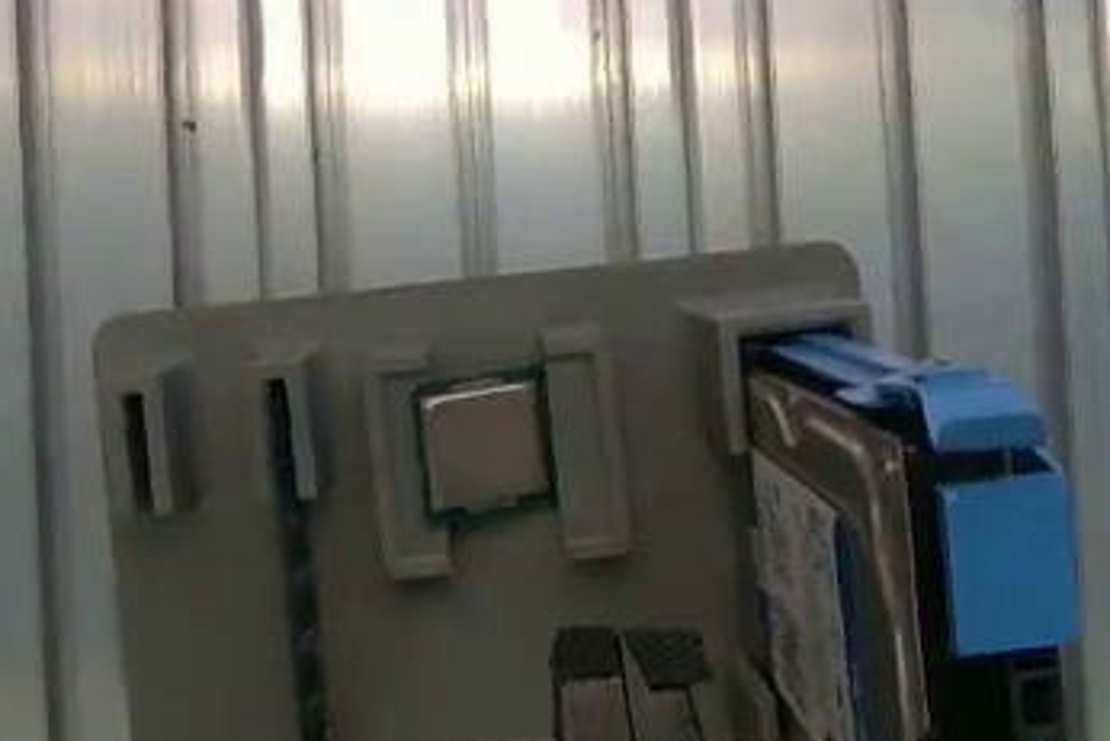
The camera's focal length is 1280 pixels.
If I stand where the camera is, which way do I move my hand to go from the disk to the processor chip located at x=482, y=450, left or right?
Left.
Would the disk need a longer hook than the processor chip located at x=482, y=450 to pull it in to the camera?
No.
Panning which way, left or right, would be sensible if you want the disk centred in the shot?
Right.
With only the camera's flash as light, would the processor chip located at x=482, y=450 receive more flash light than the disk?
No.
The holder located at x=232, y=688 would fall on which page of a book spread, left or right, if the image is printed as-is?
Left.
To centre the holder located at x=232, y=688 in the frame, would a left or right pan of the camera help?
Left.
